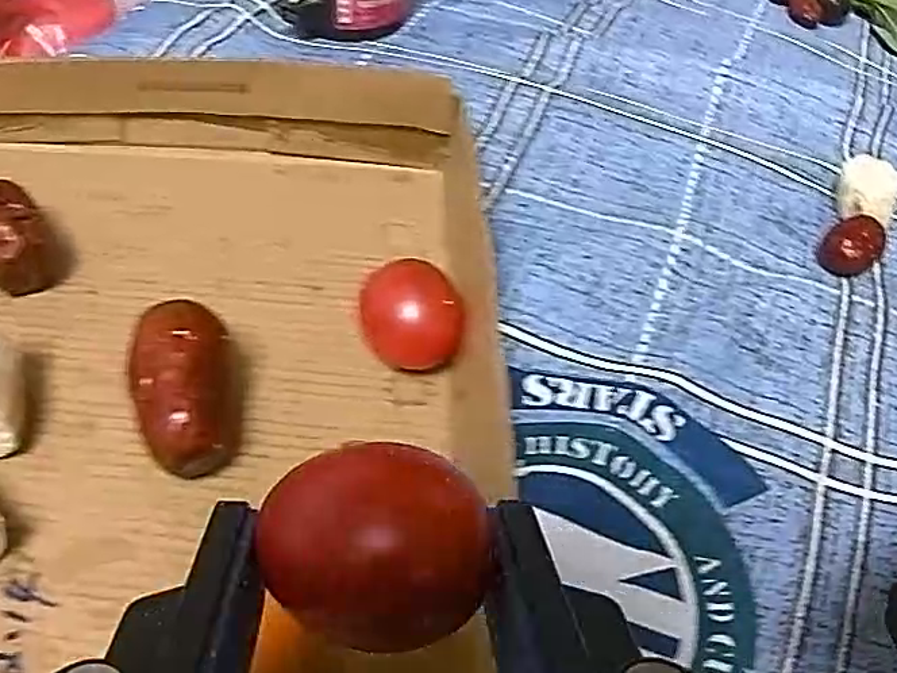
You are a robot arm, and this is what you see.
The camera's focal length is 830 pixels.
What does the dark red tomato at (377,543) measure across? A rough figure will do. 3 centimeters, roughly.
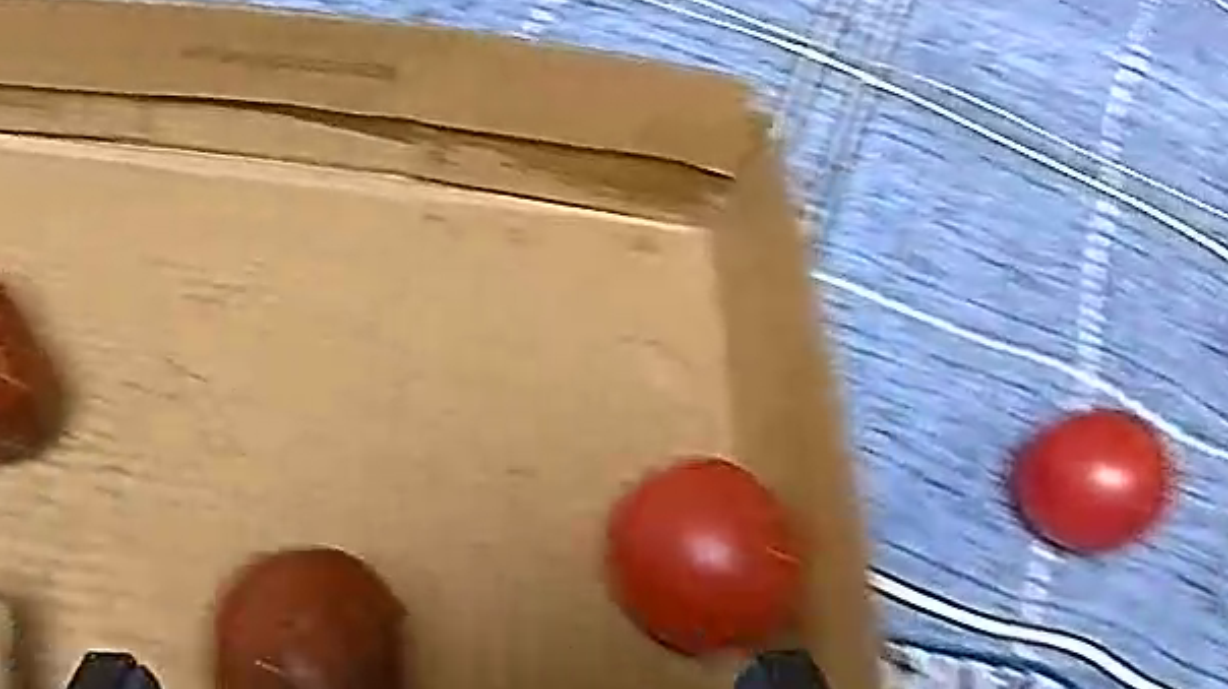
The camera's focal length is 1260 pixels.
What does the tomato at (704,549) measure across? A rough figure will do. 3 centimeters, roughly.
